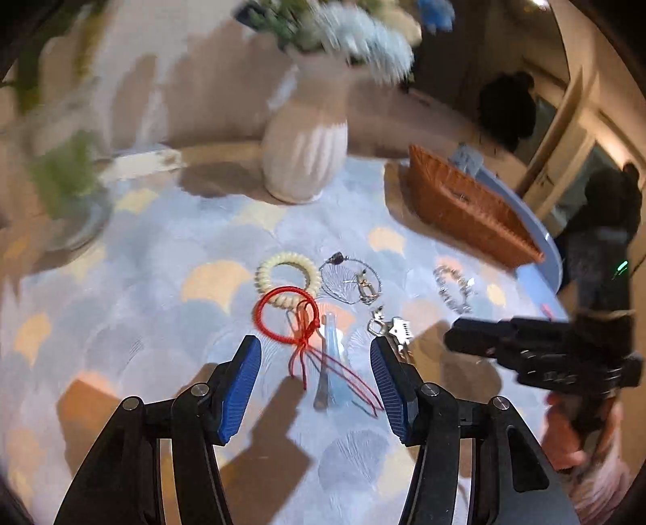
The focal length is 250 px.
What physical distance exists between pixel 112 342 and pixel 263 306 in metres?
0.123

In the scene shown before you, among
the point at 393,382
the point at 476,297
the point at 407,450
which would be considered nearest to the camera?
the point at 393,382

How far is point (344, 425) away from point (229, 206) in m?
0.230

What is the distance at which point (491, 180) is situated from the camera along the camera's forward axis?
0.474 meters

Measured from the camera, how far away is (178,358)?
145 millimetres

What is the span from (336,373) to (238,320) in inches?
3.23

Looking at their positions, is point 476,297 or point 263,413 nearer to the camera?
point 263,413

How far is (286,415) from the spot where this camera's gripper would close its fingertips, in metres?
0.061

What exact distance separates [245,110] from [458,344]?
1.221 ft

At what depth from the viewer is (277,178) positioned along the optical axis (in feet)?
0.815

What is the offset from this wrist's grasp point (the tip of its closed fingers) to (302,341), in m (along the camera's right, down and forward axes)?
(-0.011, 0.013, 0.048)

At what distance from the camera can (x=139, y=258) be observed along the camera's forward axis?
0.588 feet

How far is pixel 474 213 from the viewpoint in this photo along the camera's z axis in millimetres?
273

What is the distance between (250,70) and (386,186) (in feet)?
0.885

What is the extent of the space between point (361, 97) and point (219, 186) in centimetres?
29.2

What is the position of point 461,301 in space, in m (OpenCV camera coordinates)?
(0.169, 0.029, 0.258)

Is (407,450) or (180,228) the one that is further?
(180,228)

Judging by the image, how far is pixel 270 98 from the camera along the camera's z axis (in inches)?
11.24

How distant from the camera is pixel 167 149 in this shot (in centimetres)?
23.9

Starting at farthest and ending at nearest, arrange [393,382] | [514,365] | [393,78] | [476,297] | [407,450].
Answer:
[476,297] → [393,78] → [407,450] → [514,365] → [393,382]

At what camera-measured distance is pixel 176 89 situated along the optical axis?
20.5 centimetres

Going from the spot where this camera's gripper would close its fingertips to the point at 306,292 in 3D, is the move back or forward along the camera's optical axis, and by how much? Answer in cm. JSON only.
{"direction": "forward", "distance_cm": 6.1}

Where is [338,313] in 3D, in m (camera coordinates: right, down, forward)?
(0.017, 0.031, 0.205)

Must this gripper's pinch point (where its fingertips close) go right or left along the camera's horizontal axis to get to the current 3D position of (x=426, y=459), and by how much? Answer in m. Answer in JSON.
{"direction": "right", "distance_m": 0.027}

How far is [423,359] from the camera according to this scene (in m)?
0.198

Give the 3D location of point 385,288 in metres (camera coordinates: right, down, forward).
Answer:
(0.066, 0.012, 0.236)
